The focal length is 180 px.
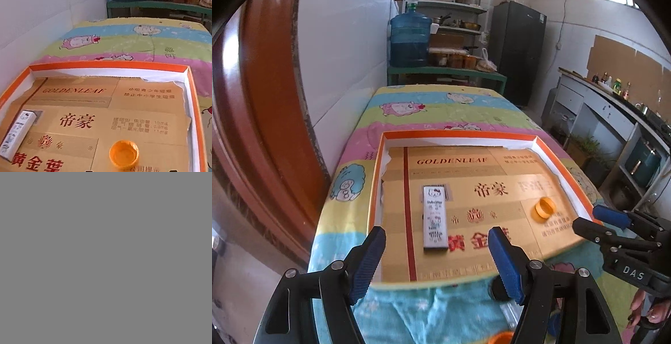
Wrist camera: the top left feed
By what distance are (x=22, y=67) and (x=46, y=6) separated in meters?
0.224

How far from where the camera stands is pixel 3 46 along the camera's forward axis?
371mm

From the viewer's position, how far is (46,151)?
0.195m

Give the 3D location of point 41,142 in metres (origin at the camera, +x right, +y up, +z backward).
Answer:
(-0.085, -0.068, -0.208)

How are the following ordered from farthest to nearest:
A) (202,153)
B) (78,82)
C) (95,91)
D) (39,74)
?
(39,74), (78,82), (95,91), (202,153)

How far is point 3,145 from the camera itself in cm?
19.9

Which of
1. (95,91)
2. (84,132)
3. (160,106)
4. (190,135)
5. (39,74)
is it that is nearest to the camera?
(190,135)

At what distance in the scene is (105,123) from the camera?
0.215 meters

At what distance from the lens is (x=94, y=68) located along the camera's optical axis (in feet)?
1.004

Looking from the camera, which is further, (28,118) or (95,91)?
(95,91)

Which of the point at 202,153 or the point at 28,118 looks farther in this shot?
the point at 28,118

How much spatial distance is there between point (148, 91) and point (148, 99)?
0.065ft

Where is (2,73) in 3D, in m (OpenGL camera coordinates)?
(-0.250, 0.045, -0.374)

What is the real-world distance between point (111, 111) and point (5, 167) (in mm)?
164

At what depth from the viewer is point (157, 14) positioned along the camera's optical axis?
1.737 meters

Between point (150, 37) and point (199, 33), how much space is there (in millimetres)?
181

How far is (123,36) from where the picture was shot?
0.489 m

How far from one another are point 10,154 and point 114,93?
0.171 metres

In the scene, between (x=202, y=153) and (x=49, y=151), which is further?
(x=49, y=151)

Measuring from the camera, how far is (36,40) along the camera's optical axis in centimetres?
48.8

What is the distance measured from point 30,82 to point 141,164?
27.4cm

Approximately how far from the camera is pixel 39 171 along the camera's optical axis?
0.175 metres

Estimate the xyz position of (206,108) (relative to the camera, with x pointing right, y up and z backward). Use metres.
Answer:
(0.144, -0.027, -0.223)
